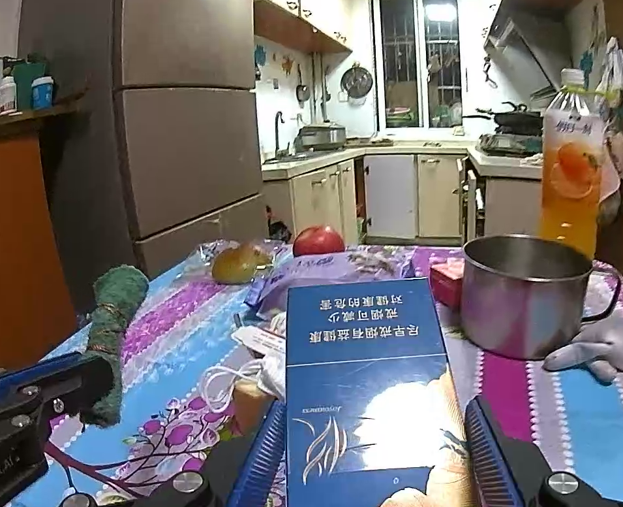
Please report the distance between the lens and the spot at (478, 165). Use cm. Approx. 152 cm
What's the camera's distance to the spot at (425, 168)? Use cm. Approx. 287 cm
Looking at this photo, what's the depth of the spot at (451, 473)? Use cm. Approx. 10 cm
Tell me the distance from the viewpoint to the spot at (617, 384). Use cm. Approx. 27 cm
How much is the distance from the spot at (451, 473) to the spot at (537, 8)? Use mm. Approx. 2337 mm
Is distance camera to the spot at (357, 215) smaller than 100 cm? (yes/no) No
